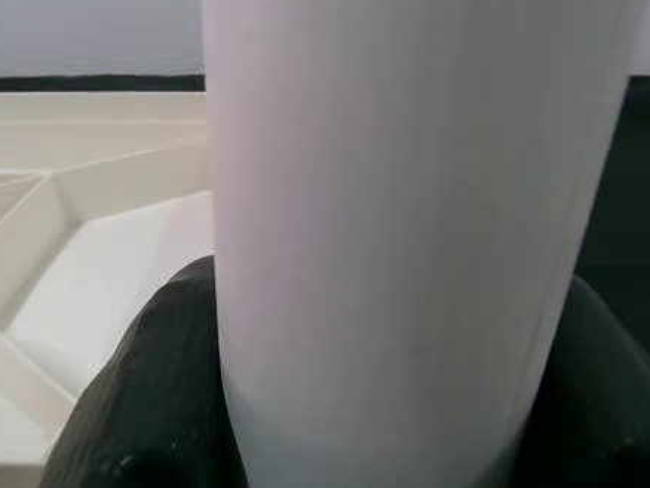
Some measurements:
Input: Is the spot at pixel (97, 221) less than 80 cm out from the lens? Return a boolean.
Output: true
Input: How much is the distance from the spot at pixel (3, 416) to the spot at pixel (456, 401), in cm? Digits only.
Output: 24.0
Input: the depth at the spot at pixel (3, 416), in cm? Digits only.
Output: 24.1
Input: How far is the spot at pixel (456, 401) from where the picture was taken, in cm? Digits only.
Output: 5.7
Input: Based on this photo, what's the distance between the spot at pixel (9, 349) and the spot at pixel (187, 337), in cm? Digits only.
Output: 23.0
